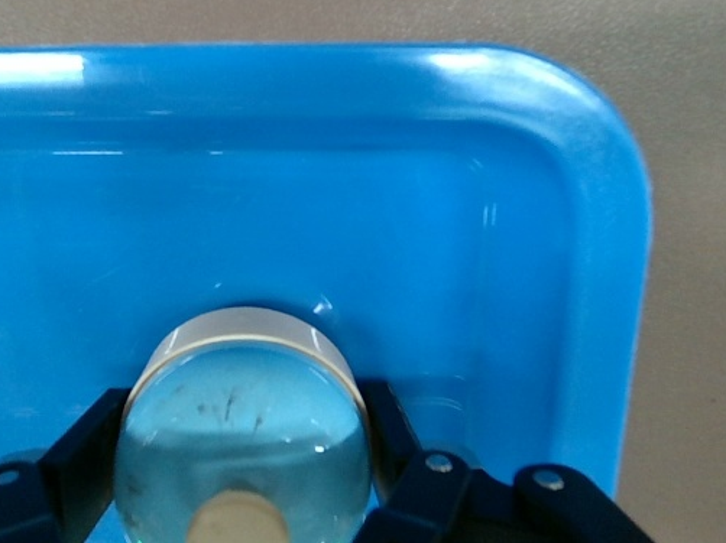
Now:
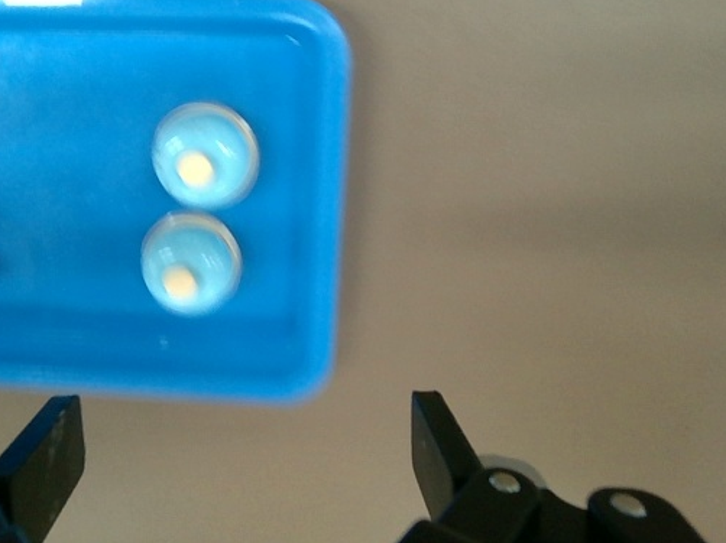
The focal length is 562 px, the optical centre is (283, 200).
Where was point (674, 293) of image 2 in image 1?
out of view
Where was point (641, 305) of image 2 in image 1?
out of view
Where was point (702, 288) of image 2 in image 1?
out of view
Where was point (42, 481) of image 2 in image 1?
on the gripper
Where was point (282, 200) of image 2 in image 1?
hidden
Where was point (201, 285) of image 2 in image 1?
out of view
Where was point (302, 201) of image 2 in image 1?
hidden
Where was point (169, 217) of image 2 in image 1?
out of view
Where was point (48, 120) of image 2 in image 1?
out of view
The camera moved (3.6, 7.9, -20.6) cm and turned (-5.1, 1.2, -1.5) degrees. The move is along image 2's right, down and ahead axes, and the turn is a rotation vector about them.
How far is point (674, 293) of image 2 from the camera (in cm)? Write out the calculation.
Match in image 1: out of view, so can't triangulate
Estimated depth: about 38.1 cm
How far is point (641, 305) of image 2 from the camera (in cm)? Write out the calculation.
Match in image 1: out of view, so can't triangulate
Estimated depth: about 38.4 cm
